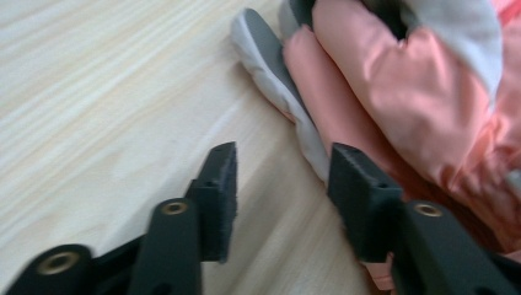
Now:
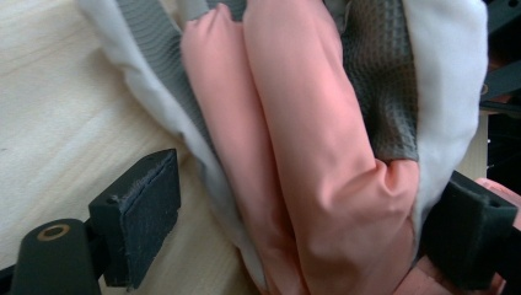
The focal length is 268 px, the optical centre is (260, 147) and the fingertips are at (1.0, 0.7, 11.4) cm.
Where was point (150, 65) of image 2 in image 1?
[268, 65]
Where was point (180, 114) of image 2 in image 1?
[285, 91]
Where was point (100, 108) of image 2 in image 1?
[235, 99]
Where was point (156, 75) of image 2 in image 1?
[271, 71]
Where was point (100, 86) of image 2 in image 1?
[236, 85]
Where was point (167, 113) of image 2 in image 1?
[278, 91]
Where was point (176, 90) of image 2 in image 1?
[282, 78]
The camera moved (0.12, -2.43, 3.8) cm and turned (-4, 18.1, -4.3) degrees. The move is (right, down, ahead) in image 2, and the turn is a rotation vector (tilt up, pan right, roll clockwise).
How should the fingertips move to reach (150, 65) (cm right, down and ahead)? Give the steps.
Same point in image 1: (268, 65)
Lens distortion: small
Without the rotation = (268, 65) rotated by (4, -18.1, 4.3) degrees = (188, 38)
Disparity in x = 188 - 150 = 38 px
Pixels from centre = 188 - 260 = -72 px
Depth = (focal length * move right - pixels from centre * move ahead) / disparity = (268 * 0.12 - (-72) * 3.8) / 38 = (32.16 - (-273.6)) / 38 = 305.76 / 38 = 8.0 cm
Right of the camera = (x - centre x) * depth / focal length = (150 - 260) * 8.0 / 268 = -3.3 cm
Down from the camera = (y - centre y) * depth / focal length = (65 - 147) * 8.0 / 268 = -2.4 cm
From the fingertips = (right, down, depth) - fingertips = (-3.3, -2.4, 8.0) - (1.0, 0.7, 11.4) = (-4.3, -3.1, -3.4) cm
Between the fingers? no
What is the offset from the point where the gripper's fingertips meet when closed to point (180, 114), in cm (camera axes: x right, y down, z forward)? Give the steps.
Same point in image 1: (285, 91)
Lens distortion: small
Without the rotation = (285, 91) rotated by (4, -18.1, 4.3) degrees = (204, 69)
Disparity in y = 69 - 114 = -45 px
Pixels from centre = 69 - 147 = -78 px
Depth = (focal length * move down - pixels from centre * move ahead) / disparity = (268 * (-2.43) - (-78) * 3.8) / (-45) = (-651.24 - (-296.4)) / (-45) = -354.84 / (-45) = 7.9 cm
Right of the camera = (x - centre x) * depth / focal length = (180 - 260) * 7.9 / 268 = -2.4 cm
Down from the camera = (y - centre y) * depth / focal length = (114 - 147) * 7.9 / 268 = -1.0 cm
From the fingertips = (right, down, depth) - fingertips = (-2.4, -1.0, 7.9) - (1.0, 0.7, 11.4) = (-3.4, -1.7, -3.5) cm
Between the fingers? no
